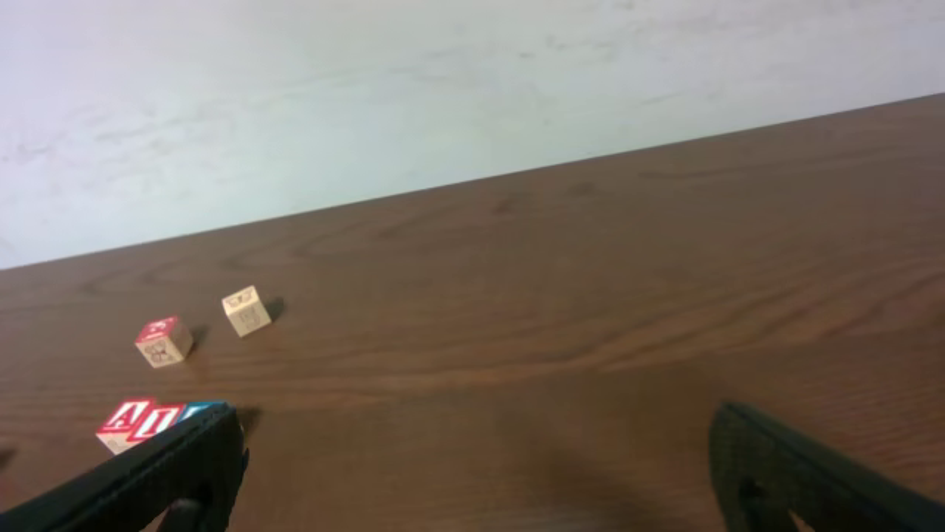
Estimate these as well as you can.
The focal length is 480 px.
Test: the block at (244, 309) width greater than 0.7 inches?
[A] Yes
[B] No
[A]
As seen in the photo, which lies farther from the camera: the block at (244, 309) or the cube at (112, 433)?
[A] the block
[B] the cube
[A]
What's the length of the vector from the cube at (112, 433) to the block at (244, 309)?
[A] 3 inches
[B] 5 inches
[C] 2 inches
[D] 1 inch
[B]
